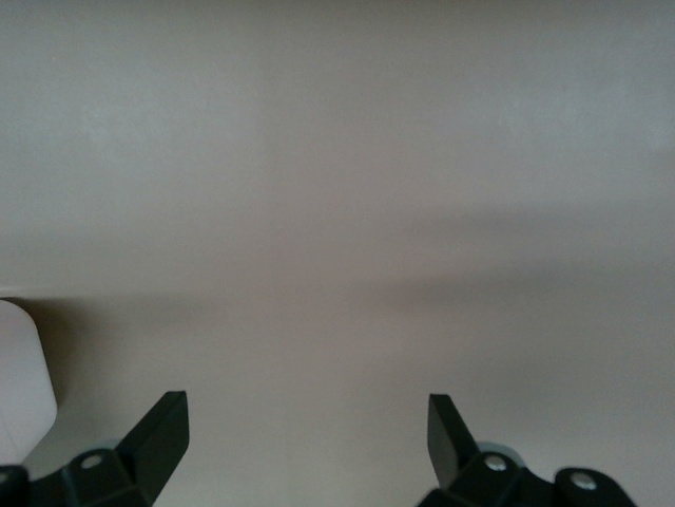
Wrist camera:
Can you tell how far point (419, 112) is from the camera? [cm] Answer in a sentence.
Relative to the camera, point (419, 112) sits at a depth of 47.7 centimetres.

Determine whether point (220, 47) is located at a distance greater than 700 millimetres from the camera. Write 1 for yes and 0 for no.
0

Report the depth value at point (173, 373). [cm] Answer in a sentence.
The estimated depth of point (173, 373) from the camera is 54.1 centimetres.

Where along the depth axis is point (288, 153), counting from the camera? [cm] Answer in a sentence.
Seen from the camera, point (288, 153) lies at a depth of 48.3 centimetres.

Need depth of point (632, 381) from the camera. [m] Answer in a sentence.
The range from the camera to point (632, 381) is 0.564 metres.

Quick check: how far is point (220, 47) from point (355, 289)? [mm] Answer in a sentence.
The distance of point (220, 47) from point (355, 289) is about 325 millimetres.

